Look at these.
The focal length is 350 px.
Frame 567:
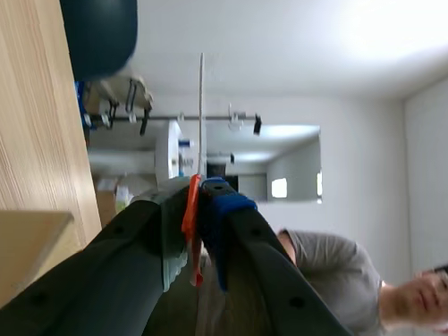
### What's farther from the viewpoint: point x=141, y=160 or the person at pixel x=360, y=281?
It's point x=141, y=160.

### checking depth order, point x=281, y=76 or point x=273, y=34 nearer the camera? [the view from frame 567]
Point x=273, y=34 sits closer.

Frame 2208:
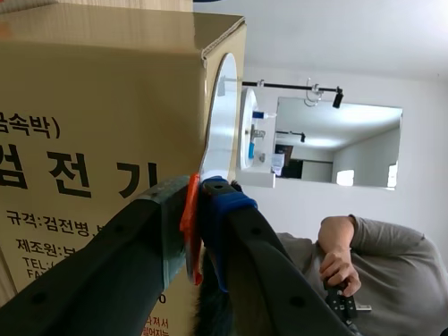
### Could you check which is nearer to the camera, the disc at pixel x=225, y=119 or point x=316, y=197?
That's the disc at pixel x=225, y=119.

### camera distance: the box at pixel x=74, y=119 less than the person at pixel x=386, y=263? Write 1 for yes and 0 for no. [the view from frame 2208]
1

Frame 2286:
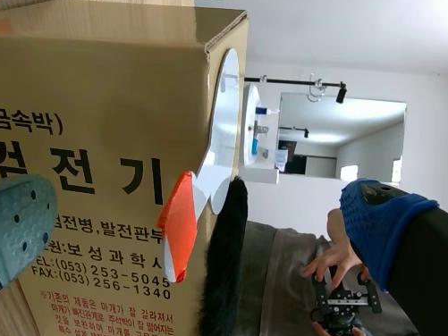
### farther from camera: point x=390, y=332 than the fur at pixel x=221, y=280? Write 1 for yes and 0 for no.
1

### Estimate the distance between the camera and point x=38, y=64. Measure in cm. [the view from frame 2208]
Looks like 12 cm.

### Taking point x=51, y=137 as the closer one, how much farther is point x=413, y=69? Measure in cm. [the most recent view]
Just about 213 cm.

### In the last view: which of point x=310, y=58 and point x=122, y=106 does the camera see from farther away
Point x=310, y=58, I'd say.

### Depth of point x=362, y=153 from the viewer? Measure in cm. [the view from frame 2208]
Maybe 261 cm.

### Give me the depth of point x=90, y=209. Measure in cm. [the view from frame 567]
Depth: 53 cm.

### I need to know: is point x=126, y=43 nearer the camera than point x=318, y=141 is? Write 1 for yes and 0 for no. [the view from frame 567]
1

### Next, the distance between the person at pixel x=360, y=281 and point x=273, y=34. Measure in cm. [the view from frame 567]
Somewhere around 122 cm.

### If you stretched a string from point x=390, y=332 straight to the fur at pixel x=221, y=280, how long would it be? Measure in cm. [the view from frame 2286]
Roughly 98 cm.

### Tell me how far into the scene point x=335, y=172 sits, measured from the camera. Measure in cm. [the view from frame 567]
Close to 251 cm.

